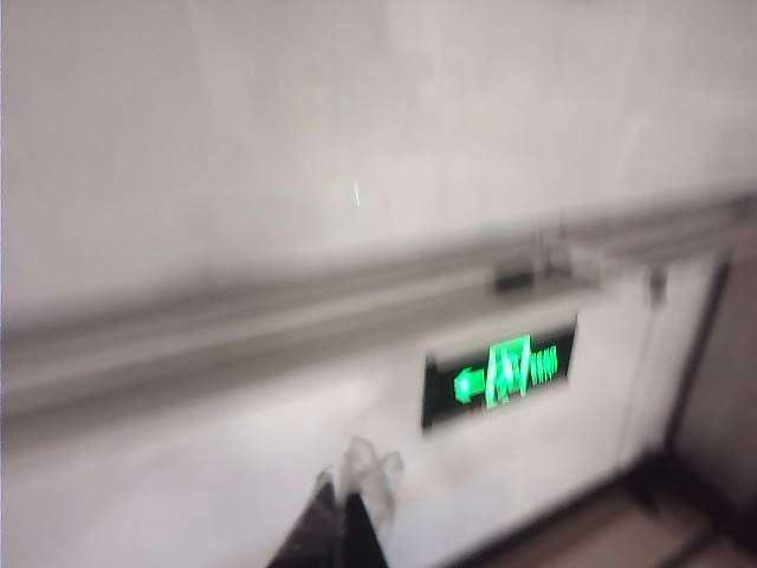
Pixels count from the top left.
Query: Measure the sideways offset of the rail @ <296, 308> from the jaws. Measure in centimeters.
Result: Left by 6.0 cm
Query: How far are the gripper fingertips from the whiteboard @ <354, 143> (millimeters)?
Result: 293 mm
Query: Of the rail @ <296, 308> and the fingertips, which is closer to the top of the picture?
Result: The rail @ <296, 308>
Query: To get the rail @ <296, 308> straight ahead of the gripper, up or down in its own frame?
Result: Down
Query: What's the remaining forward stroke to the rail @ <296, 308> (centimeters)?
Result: 26.7 cm
